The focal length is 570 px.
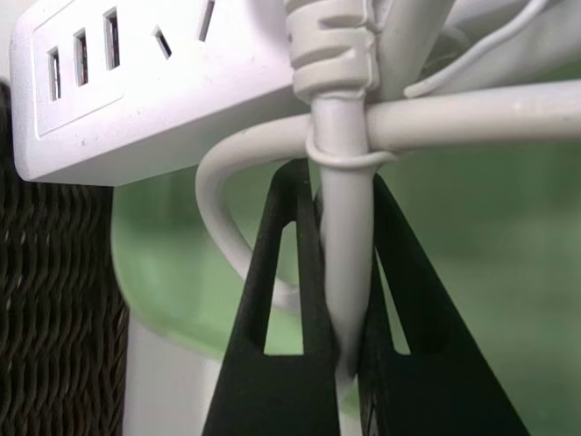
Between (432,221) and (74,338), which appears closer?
(432,221)

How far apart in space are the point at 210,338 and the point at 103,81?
0.300ft

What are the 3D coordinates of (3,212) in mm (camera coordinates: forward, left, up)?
(166, 86, 2)

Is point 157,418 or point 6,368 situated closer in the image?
point 6,368

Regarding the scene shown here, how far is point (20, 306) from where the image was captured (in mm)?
175

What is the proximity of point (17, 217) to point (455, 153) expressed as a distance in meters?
0.130

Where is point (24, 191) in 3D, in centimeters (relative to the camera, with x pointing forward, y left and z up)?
(17.3, 8.3, 0.8)

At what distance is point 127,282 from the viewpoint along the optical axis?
0.204 meters

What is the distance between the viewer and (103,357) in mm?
220

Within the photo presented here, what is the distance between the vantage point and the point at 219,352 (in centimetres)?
17.8

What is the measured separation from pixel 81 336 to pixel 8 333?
0.107 feet

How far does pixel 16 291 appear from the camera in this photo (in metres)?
0.175

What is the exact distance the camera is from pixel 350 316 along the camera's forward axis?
0.291 ft

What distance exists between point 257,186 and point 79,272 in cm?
7.7

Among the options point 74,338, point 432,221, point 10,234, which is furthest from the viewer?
point 74,338

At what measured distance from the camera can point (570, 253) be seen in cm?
12.2

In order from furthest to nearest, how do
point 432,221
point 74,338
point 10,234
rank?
1. point 74,338
2. point 10,234
3. point 432,221

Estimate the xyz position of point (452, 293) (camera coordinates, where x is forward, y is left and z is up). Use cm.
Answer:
(13.8, -3.9, -1.8)

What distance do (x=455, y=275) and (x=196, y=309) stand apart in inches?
3.63

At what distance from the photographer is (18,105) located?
0.161 meters

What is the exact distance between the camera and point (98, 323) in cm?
21.2

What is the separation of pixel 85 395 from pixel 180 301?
0.055 meters
